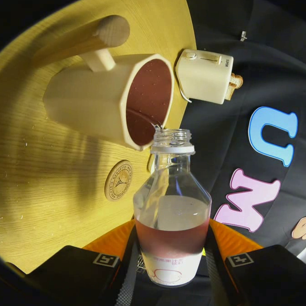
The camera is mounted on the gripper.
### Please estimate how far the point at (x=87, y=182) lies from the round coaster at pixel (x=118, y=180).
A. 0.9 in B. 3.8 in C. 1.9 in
B. 3.8 in

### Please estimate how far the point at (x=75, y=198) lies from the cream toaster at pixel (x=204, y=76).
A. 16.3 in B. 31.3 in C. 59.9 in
A. 16.3 in

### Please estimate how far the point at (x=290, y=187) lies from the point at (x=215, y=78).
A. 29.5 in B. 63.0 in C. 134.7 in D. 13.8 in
A. 29.5 in

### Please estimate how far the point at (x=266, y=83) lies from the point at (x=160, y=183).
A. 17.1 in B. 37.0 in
B. 37.0 in

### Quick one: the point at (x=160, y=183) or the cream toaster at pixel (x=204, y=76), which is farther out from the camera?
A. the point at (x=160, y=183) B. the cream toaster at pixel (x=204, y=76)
B. the cream toaster at pixel (x=204, y=76)

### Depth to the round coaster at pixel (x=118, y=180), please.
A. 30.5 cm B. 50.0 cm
A. 30.5 cm

